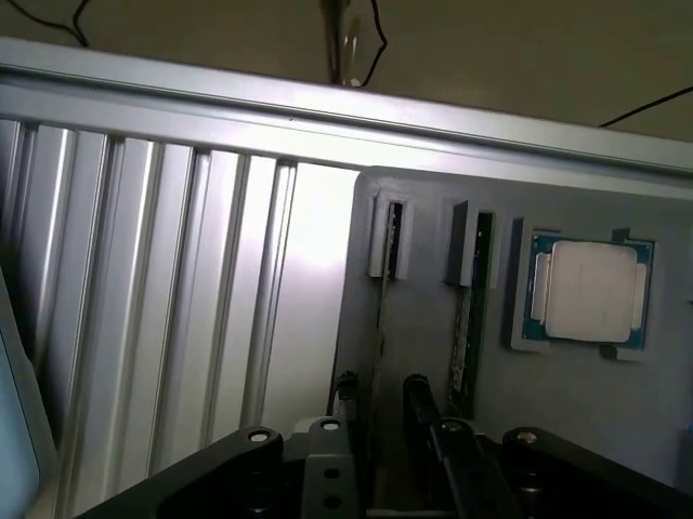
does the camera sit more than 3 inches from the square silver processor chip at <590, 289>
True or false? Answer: True.
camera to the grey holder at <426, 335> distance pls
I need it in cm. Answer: 19.2 centimetres.
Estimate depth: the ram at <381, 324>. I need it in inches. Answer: 7.3 inches.
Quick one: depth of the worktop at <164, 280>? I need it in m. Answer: 0.197 metres.
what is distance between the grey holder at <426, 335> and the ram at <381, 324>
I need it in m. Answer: 0.022 metres.
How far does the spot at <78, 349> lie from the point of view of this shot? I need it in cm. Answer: 19.5 centimetres.
